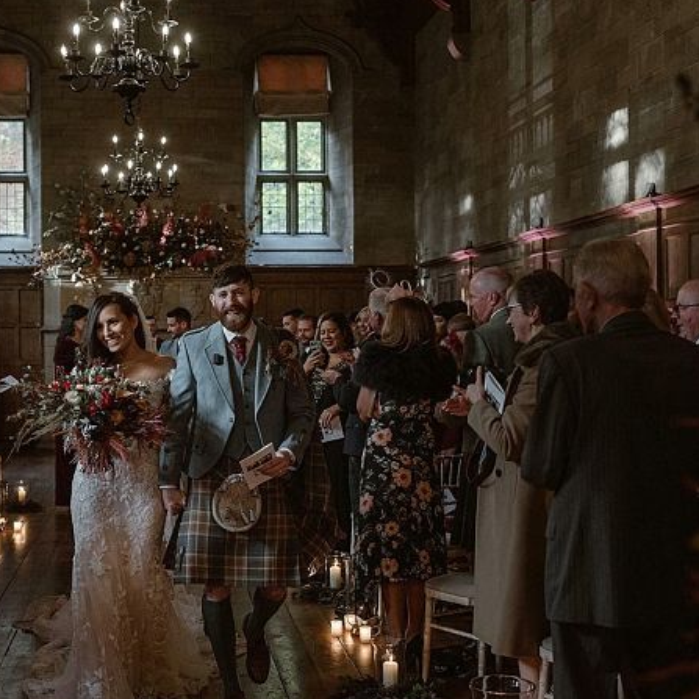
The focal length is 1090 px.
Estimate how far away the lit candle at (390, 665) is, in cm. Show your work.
Edge pixels: (389, 646), (389, 689)
Actual size: about 16.8 cm
Size in the image = 689 - 646 = 43 px
Distance = focal length * actual size / size in the image = 1090 * 16.8 / 43 = 425.9 cm
